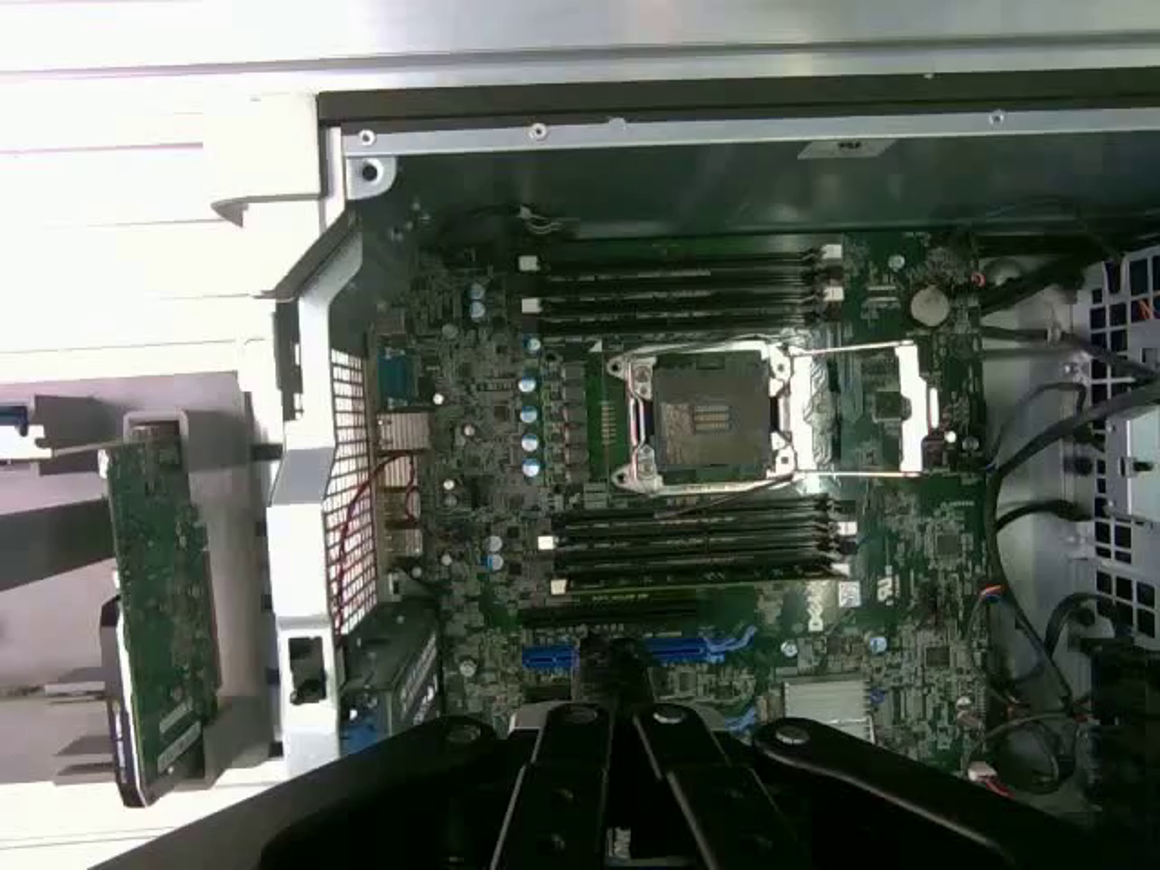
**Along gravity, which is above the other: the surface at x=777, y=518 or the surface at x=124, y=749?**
the surface at x=124, y=749

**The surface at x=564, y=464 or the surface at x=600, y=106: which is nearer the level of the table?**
the surface at x=564, y=464

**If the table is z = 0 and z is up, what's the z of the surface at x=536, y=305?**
1.3 inches

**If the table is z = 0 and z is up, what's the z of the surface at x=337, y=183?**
6.5 inches

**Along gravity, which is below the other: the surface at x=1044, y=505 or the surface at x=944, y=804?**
the surface at x=1044, y=505

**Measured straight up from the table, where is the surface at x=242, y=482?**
0.0 inches

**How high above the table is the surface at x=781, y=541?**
0.6 inches

